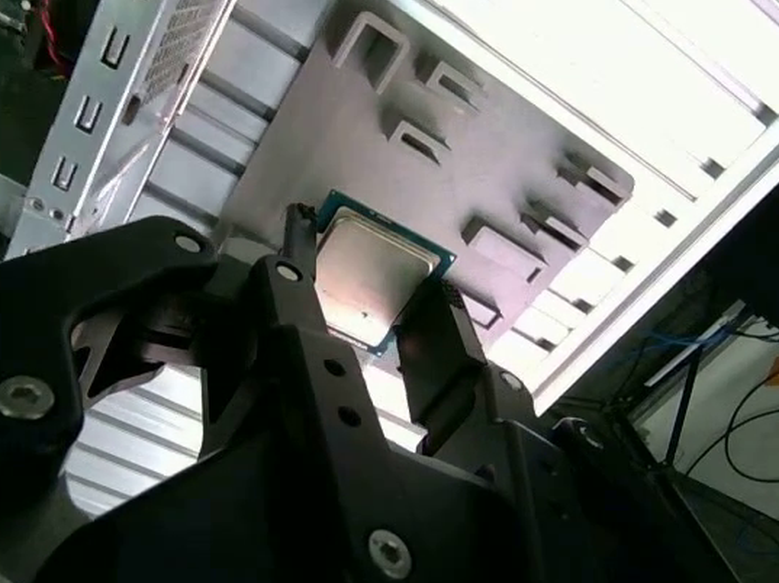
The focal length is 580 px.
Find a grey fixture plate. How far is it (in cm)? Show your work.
Position in the image: (489, 157)
Edges: (281, 106), (564, 263)
Size in the image = √((564 - 281)² + (263 - 106)²) = 324 px
Real size ≈ 21.4 cm
Distance = focal length · real size / size in the image = 580 · 21.4 / 324 = 38.3 cm
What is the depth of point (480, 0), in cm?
31.4
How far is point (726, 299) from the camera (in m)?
1.163
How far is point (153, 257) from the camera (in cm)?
10.0
